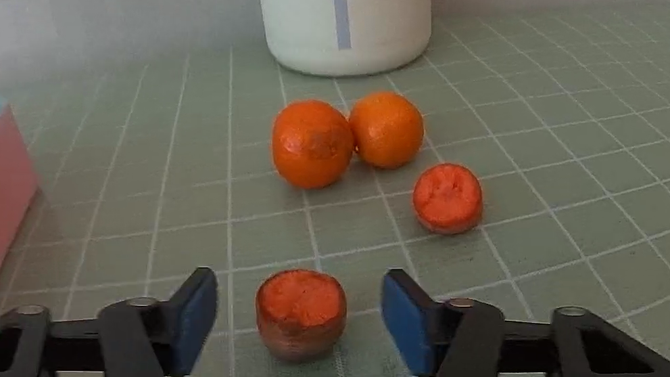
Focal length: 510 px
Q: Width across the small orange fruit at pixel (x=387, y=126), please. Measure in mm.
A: 35
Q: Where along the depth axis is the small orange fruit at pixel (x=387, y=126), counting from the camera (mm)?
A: 238
